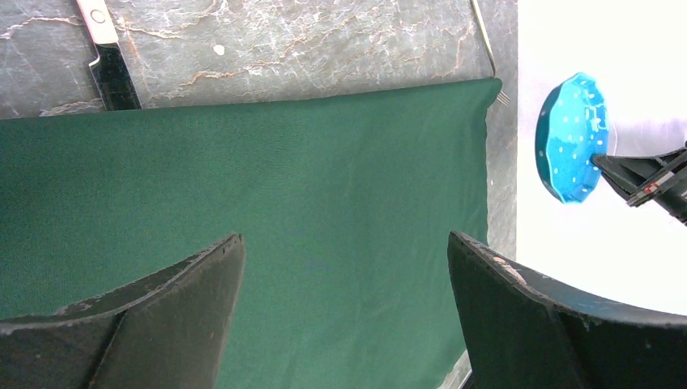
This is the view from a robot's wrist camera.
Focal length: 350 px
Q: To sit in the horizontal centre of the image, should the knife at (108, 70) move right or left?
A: right
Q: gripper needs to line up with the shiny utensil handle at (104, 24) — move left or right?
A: left
